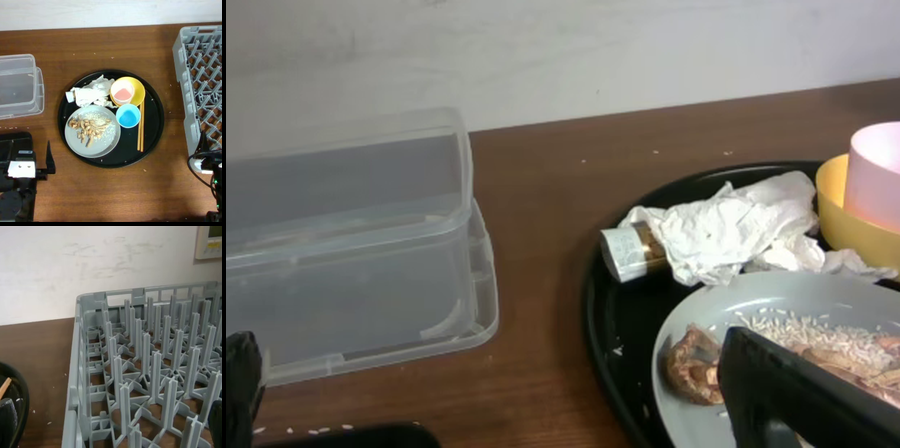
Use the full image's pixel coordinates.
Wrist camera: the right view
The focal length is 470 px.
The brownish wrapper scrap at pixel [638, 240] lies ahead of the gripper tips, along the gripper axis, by 21.2 cm.
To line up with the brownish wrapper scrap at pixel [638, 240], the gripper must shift right.
